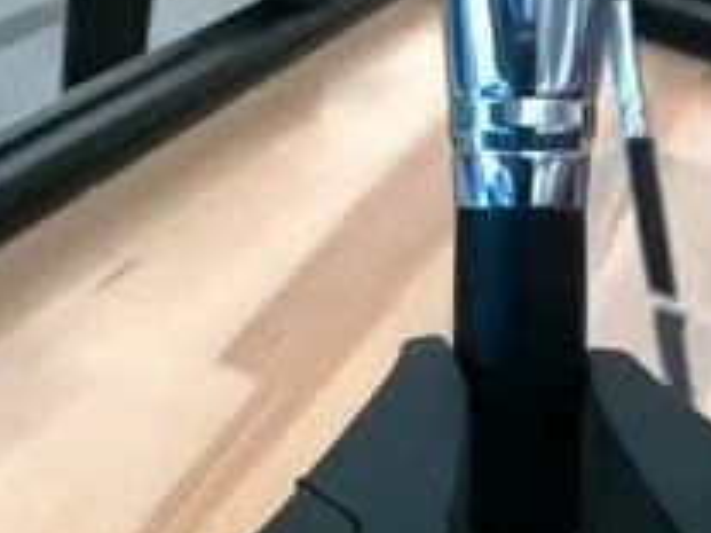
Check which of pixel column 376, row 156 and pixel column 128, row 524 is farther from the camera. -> Pixel column 376, row 156
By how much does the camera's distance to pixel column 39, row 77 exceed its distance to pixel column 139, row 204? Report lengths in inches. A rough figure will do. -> 70 inches
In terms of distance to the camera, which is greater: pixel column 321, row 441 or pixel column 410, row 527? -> Pixel column 321, row 441
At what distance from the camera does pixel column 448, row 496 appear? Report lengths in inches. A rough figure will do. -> 3 inches
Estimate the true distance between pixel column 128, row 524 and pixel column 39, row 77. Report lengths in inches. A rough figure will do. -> 78 inches
